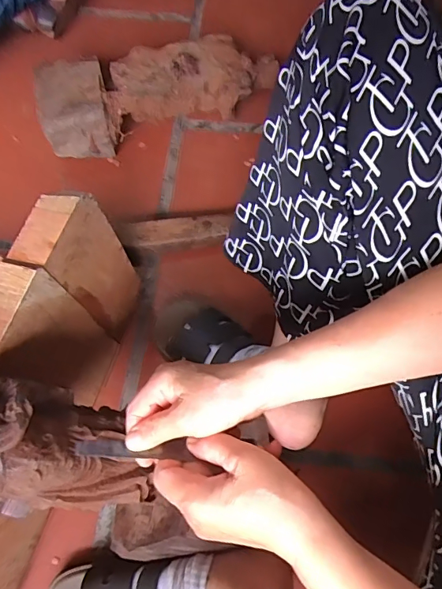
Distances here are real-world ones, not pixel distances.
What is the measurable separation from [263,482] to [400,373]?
0.126 metres

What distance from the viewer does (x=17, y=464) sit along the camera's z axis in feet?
1.019

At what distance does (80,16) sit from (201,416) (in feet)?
2.730

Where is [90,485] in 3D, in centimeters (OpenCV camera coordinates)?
(-10.9, 16.0, 36.8)

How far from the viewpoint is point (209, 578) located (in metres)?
0.413

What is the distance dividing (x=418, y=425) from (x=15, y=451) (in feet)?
1.046

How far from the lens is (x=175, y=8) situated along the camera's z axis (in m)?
0.938

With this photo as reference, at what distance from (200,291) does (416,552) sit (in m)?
0.412

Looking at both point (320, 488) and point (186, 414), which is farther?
point (320, 488)

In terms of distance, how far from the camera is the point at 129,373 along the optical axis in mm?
579

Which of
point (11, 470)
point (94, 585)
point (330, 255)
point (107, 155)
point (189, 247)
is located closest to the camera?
point (11, 470)

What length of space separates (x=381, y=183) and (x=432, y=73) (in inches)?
3.32

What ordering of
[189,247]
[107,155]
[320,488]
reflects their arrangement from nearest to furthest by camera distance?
[320,488], [189,247], [107,155]

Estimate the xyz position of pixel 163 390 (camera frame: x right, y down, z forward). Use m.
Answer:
(-0.044, 0.074, 0.339)

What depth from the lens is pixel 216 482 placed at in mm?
304

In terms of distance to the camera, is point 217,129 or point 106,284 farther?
point 217,129

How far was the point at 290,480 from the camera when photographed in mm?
292

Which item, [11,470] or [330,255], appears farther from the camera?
[330,255]

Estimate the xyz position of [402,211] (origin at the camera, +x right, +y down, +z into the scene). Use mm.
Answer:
(137, -62, 331)

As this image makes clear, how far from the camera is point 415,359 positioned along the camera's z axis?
0.312m

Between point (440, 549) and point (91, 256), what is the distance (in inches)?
16.05

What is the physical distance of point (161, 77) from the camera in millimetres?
668

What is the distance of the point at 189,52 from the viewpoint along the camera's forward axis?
0.686 metres
